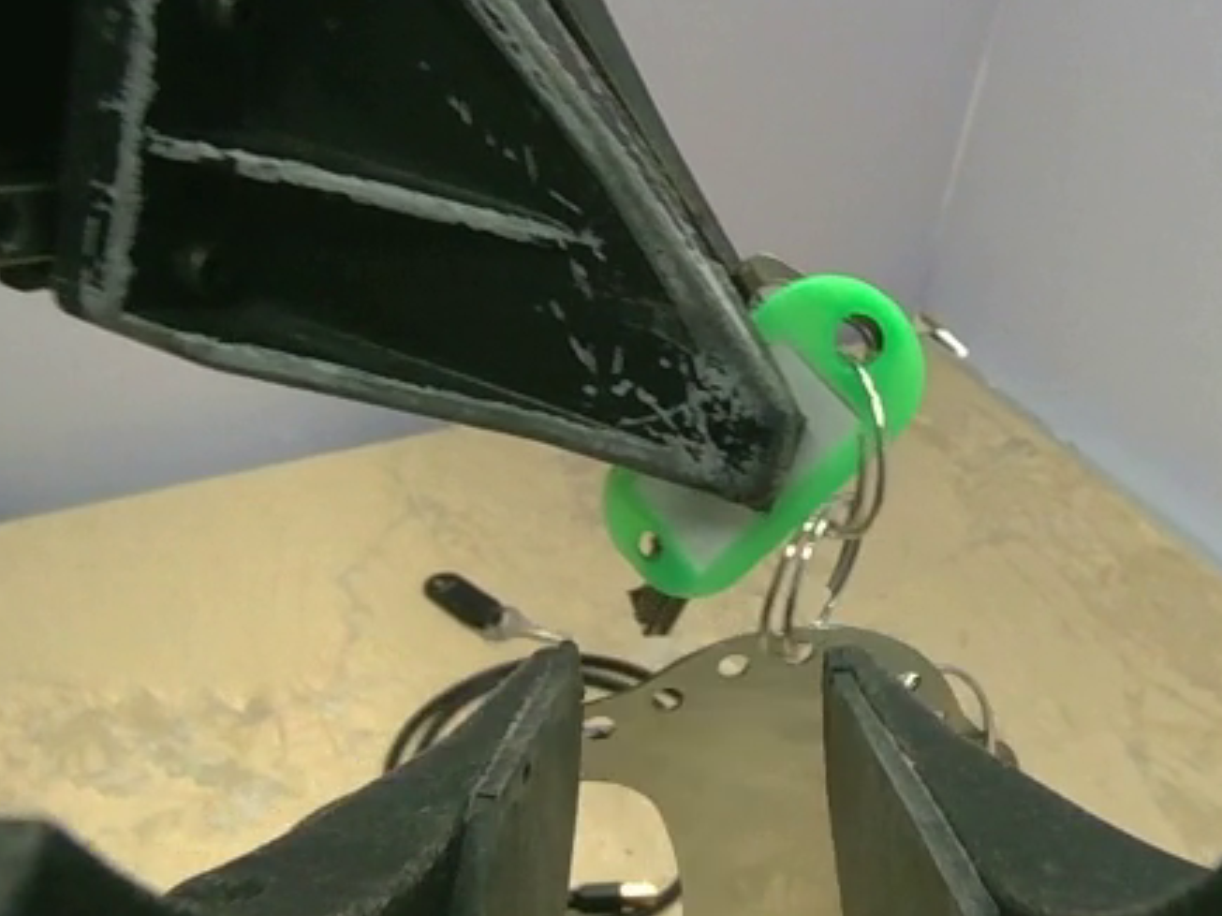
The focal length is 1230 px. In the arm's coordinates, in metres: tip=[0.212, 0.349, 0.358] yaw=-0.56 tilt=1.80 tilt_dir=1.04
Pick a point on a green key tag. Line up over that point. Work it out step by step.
Green key tag: pixel (692, 540)
Going straight down, the gripper lands at: (704, 634)
Gap right in the picture ≈ -0.002 m
Gap up in the picture ≈ 0.008 m
Picture right, in the arm's axes = (cos(yaw), sin(yaw)) = (cos(-0.56), sin(-0.56)) = (0.847, -0.531)
Picture up, in the arm's axes = (-sin(yaw), cos(yaw)) = (0.531, 0.847)
Move = gap right × picture right + gap up × picture up = -0.002 × (0.847, -0.531) + 0.008 × (0.531, 0.847) = (0.003, 0.008) m
Goal = tip + move = (0.212, 0.349) + (0.003, 0.008) = (0.215, 0.357) m
Length of the move = √(0.003² + 0.008²) = 0.009 m
Lined up to begin with (within 0.02 m)? 0.009 < 0.02, so yes
